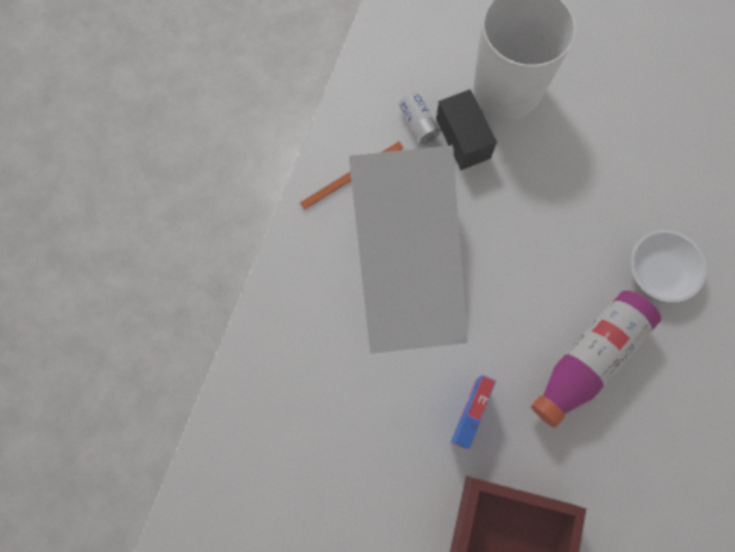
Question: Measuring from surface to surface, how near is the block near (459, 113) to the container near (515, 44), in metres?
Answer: 0.011 m

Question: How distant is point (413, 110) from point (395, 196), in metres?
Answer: 0.122 m

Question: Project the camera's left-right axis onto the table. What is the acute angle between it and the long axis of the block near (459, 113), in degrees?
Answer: 68 degrees

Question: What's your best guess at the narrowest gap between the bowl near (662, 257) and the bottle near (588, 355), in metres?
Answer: 0.017 m

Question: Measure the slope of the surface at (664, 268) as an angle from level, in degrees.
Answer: 0 degrees

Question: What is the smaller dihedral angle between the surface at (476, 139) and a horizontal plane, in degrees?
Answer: 1 degree

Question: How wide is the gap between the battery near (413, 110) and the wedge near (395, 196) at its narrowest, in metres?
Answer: 0.042 m

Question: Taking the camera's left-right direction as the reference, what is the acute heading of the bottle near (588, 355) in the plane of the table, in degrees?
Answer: 45 degrees

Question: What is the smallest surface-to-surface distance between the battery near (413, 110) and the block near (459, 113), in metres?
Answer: 0.005 m

